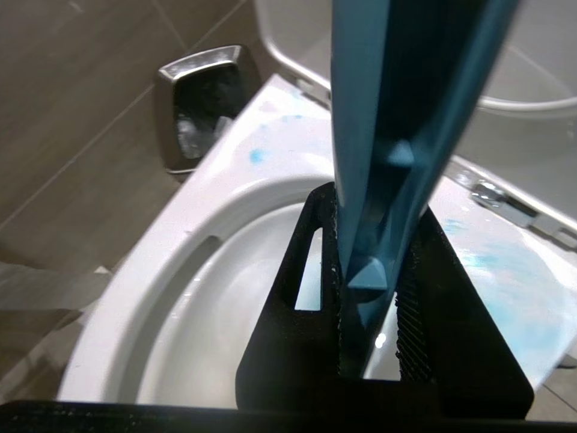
Q: Estimate how far from the lens the surface at (227, 181) is. Tell me briefly.
A: The surface at (227, 181) sits about 42.7 centimetres away.
Q: What's the depth to the toilet bowl at (205, 312)? Tell me briefly.
A: I'd estimate 48.9 centimetres.
Q: what depth is the surface at (437, 334) at
Tell me briefly.
A: I'd say 7.2 centimetres.
